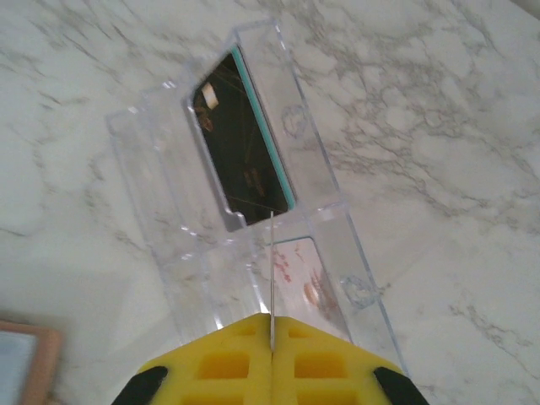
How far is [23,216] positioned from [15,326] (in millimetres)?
68

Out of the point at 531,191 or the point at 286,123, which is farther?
the point at 531,191

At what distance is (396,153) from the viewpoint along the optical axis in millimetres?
296

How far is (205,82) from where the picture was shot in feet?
0.598

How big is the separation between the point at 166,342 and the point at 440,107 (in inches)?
12.37

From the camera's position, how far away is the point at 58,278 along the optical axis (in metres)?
0.213

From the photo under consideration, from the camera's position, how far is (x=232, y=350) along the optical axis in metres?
0.071

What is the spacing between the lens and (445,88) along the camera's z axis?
0.322 meters

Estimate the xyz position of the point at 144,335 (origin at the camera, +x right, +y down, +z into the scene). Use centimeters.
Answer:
(-8.4, 8.7, 22.2)

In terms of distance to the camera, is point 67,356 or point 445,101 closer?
point 67,356

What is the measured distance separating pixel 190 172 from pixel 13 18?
0.515 feet

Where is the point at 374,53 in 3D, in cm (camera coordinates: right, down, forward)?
(9.6, -14.0, 30.4)

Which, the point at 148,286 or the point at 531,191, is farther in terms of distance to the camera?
the point at 531,191

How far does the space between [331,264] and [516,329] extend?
198 millimetres

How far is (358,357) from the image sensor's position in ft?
0.221

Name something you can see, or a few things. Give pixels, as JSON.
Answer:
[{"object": "clear case", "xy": [170, 212]}]

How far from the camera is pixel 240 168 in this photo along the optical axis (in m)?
0.178

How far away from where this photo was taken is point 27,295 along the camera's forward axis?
8.15 inches
